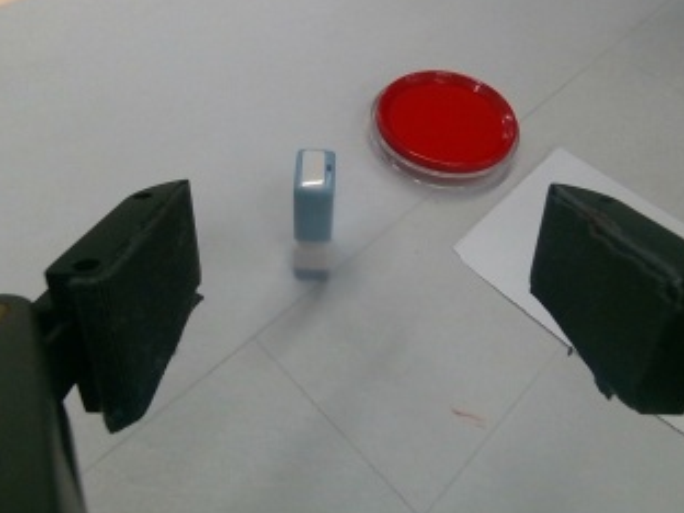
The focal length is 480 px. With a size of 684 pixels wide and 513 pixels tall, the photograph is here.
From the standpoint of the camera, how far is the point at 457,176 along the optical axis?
0.237 meters

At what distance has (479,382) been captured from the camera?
0.193 metres

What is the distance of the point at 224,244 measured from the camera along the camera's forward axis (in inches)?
8.67

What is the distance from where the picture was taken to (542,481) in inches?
6.89

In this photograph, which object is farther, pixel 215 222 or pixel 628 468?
pixel 215 222

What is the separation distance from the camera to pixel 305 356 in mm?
194

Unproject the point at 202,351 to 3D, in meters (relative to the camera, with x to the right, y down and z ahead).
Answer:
(-0.056, 0.039, 0.192)

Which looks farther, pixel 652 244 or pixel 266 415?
pixel 266 415

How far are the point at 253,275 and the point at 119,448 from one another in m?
0.085

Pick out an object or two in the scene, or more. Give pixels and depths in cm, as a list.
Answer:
- white paper sheet [514, 244]: 23.0 cm
- round red dish [446, 123]: 25.5 cm

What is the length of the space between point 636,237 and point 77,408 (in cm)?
18.8

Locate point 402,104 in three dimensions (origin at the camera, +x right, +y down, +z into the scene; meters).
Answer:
(0.033, -0.083, 0.261)

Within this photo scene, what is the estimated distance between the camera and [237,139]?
0.257 metres

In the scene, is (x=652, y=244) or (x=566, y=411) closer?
(x=652, y=244)

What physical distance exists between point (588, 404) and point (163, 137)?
24.0 cm

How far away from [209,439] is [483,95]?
0.735ft

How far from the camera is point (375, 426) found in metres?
0.181

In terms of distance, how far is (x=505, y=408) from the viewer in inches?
7.40
